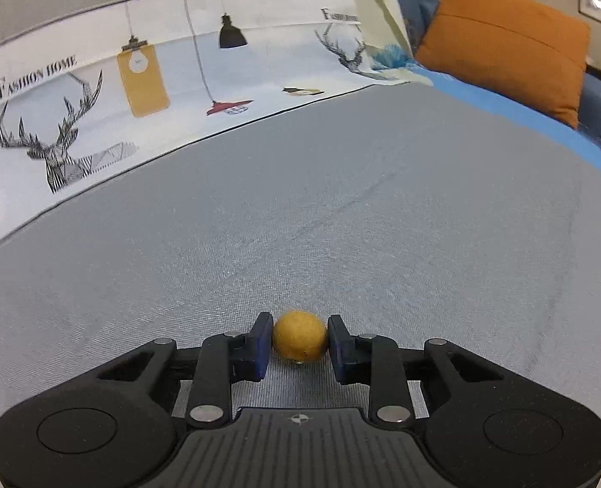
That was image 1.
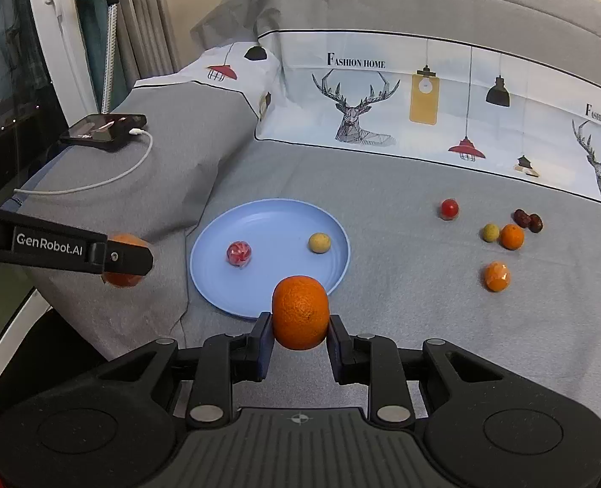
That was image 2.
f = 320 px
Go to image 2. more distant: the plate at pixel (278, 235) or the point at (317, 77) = The point at (317, 77)
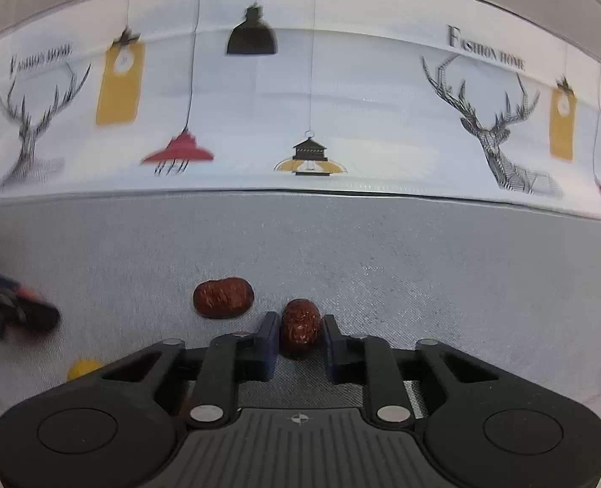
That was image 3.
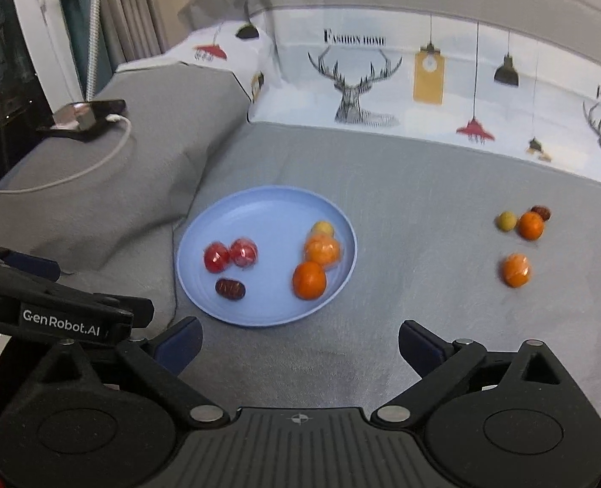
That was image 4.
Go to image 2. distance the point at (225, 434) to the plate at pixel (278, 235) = 15.3 inches
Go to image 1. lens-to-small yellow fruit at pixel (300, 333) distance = 5.0 inches
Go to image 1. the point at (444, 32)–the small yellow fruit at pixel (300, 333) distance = 39.7 inches
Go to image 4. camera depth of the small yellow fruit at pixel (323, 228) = 14.2 inches
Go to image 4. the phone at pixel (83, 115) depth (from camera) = 12.6 inches
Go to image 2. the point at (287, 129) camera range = 26.2 inches
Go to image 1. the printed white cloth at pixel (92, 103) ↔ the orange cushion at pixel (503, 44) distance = 38.5 inches
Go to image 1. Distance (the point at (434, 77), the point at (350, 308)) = 30.7 inches
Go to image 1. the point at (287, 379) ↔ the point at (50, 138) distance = 16.8 inches
